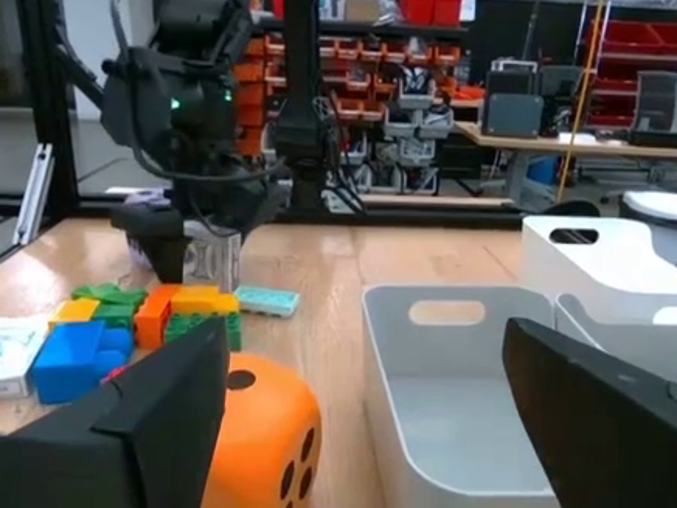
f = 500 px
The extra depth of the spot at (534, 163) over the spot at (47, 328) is 2.744 metres.
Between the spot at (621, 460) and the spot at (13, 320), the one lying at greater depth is the spot at (13, 320).
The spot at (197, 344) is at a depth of 0.089 metres.
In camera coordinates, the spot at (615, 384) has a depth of 0.075 metres.
